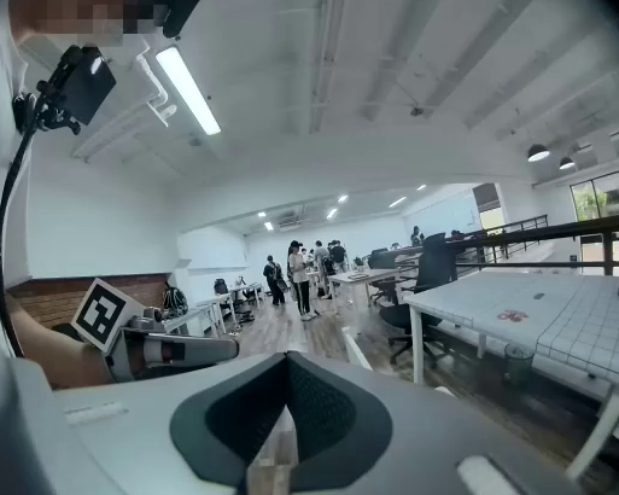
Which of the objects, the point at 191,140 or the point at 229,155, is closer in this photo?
the point at 191,140

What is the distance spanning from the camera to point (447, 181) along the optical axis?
3745 millimetres

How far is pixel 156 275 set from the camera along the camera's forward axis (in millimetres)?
2356

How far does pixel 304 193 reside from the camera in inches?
124.55

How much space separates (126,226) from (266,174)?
2381 mm

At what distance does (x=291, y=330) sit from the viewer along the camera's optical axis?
3060mm

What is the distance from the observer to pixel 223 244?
4.855m

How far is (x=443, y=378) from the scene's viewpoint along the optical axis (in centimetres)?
111.5

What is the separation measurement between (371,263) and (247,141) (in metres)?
3.207

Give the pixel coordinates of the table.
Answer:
(560, 307)

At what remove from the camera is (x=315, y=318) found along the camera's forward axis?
139.44 inches

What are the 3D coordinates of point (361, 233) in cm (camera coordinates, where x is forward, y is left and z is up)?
(579.0, -164.6, 45.1)

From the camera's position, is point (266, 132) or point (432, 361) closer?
point (432, 361)

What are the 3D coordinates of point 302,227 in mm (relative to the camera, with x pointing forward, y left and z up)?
(5629, 217, 617)

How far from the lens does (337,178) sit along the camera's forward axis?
3.236 m

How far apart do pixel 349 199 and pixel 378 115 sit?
2.718 m

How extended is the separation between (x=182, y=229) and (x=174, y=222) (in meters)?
0.285

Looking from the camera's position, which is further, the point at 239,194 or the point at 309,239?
the point at 309,239
